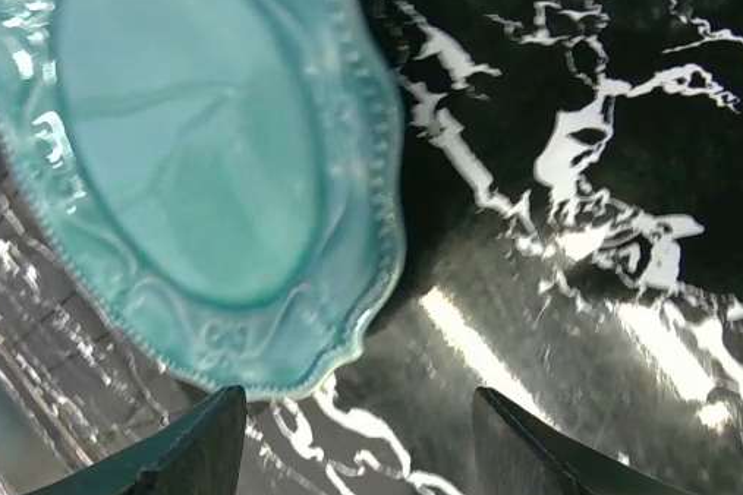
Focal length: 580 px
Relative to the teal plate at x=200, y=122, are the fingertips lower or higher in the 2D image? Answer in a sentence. The fingertips are lower in the 2D image.
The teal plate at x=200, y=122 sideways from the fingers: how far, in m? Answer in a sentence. That's 0.055 m to the left.
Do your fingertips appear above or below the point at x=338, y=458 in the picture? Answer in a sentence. In the picture, the fingertips are above the point at x=338, y=458.
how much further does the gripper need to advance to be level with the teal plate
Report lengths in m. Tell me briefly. 0.102 m from the fingertips.
